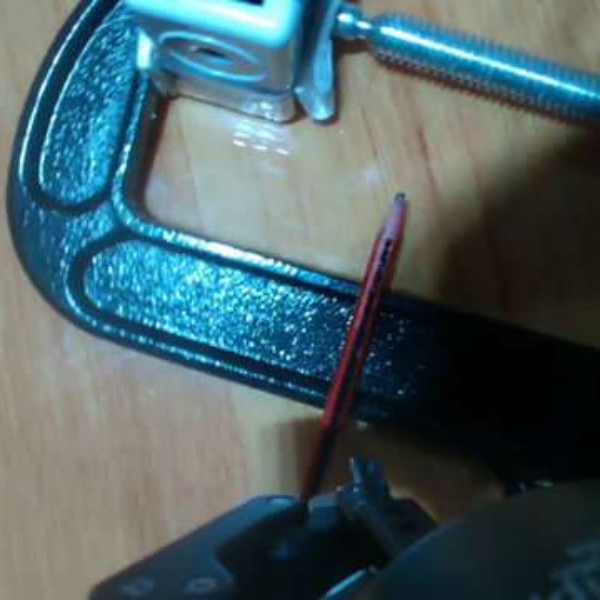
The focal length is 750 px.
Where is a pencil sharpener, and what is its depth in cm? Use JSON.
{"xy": [232, 52], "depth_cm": 20.2}
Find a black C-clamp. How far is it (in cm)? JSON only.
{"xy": [592, 415], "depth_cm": 25.8}
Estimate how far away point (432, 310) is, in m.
0.259
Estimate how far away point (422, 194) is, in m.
0.269
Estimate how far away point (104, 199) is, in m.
0.257
